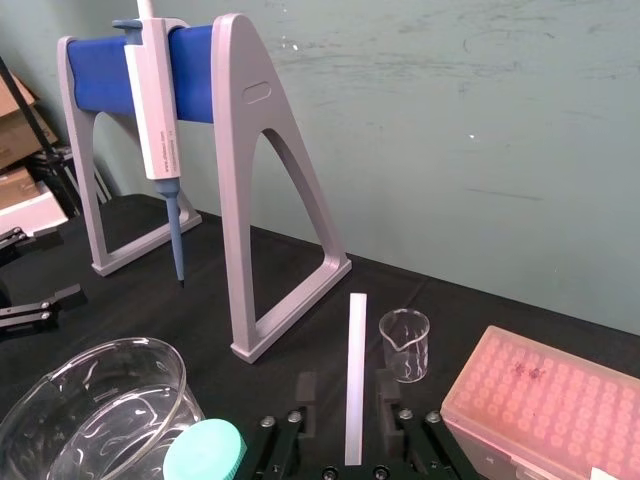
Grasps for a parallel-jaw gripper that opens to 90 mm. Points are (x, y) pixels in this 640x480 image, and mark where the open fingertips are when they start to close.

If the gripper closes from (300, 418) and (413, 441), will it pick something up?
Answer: Yes

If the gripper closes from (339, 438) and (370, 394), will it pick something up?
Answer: No

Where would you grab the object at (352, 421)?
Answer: [[328, 413], [383, 416]]

